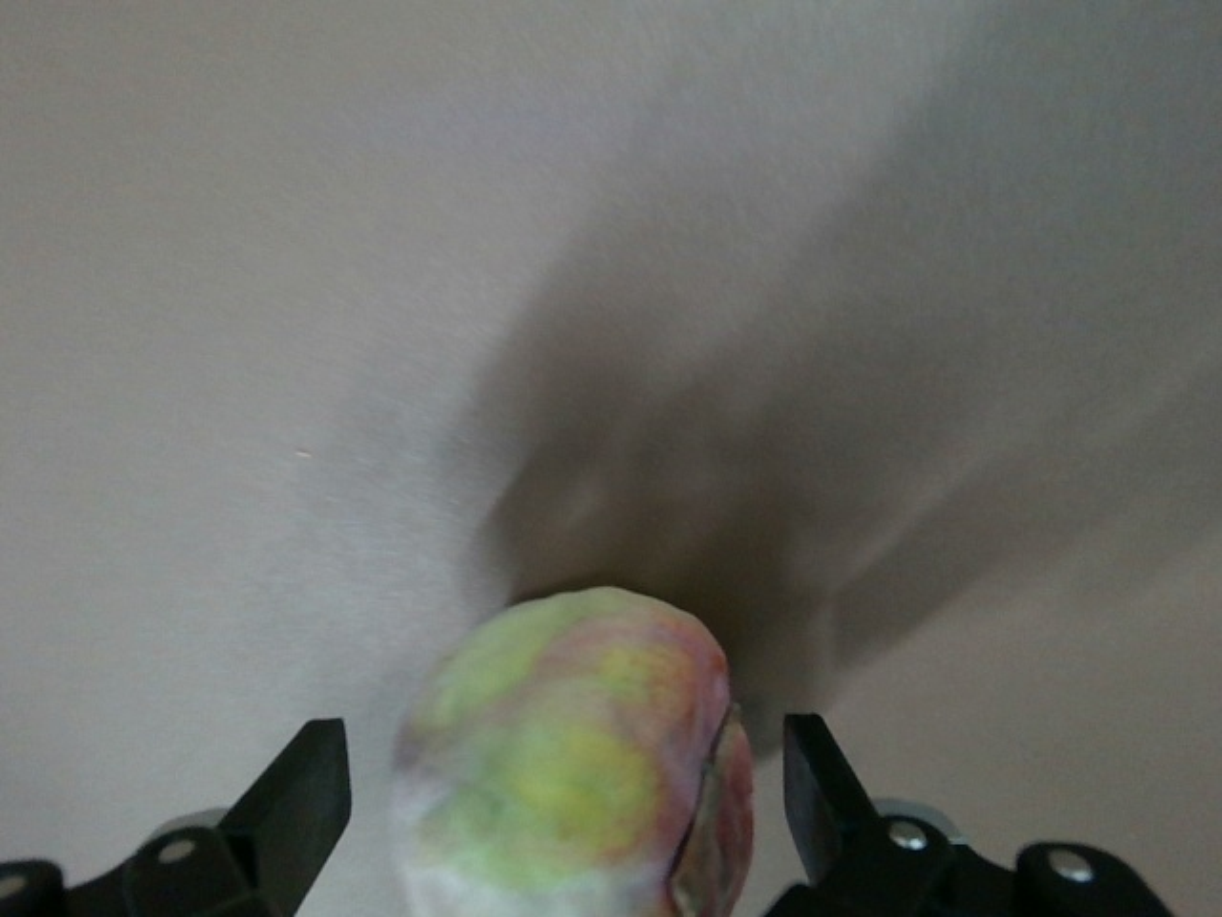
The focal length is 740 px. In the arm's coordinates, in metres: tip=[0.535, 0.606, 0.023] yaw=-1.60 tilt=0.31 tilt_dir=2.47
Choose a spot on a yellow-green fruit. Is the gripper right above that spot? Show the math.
Yellow-green fruit: pixel (573, 767)
Spot straight below the gripper: (586, 672)
Offset right in the image ≈ 0.011 m
Offset up in the image ≈ 0.026 m (measured in the arm's xy plane; from this camera angle, the point appears below the landing spot)
Image right, in the arm's axes = (cos(yaw), sin(yaw)) = (cos(-1.60), sin(-1.60)) = (-0.029, -1.000)
Image up, in the arm's axes = (-sin(yaw), cos(yaw)) = (1.000, -0.029)
Move = offset right * image right + offset up * image up = 0.011 * (-0.029, -1.000) + 0.026 * (1.000, -0.029) = (0.026, -0.012) m
Goal = tip + move = (0.535, 0.606) + (0.026, -0.012) = (0.561, 0.594) m
Length of the move = sqrt(0.026^2 + (-0.012)^2) = 0.029 m
Lined up (within 0.02 m)? 0.029 >= 0.02, so no
